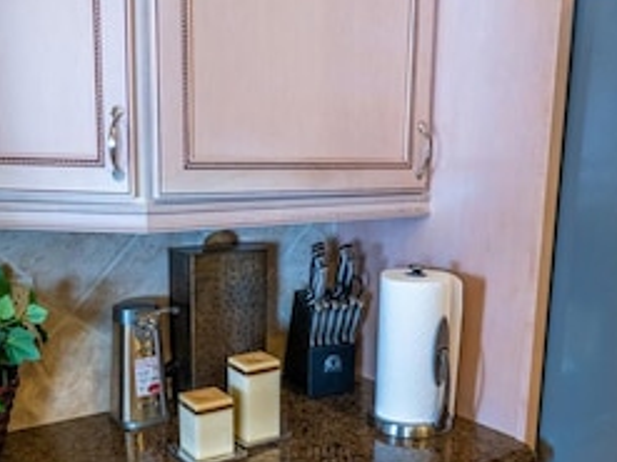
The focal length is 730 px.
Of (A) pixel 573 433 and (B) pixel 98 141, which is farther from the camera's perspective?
(A) pixel 573 433

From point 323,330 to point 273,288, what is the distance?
0.19m

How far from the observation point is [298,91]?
1.29 metres

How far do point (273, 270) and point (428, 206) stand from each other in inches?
16.4

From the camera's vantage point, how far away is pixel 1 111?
115cm

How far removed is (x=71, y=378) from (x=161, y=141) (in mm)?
605

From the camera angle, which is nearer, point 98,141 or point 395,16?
point 98,141

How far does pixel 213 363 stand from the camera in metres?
1.52

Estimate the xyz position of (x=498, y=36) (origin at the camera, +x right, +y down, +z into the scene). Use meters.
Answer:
(0.35, -0.35, 1.37)

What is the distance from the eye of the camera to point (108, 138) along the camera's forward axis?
3.70 feet

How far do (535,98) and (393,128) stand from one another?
0.27 m

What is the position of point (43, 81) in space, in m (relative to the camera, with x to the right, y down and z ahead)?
(-0.40, -0.22, 1.14)

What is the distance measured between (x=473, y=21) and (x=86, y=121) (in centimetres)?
74

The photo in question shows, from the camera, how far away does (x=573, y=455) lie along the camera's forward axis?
1355mm

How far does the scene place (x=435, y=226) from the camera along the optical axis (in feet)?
4.96

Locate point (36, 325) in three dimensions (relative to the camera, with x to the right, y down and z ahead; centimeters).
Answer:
(-50, 18, 132)

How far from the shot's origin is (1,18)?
1.13m

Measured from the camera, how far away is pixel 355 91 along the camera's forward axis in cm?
136

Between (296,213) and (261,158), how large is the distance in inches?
5.0

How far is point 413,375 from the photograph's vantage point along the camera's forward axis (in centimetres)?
138

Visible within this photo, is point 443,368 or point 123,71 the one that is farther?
point 443,368
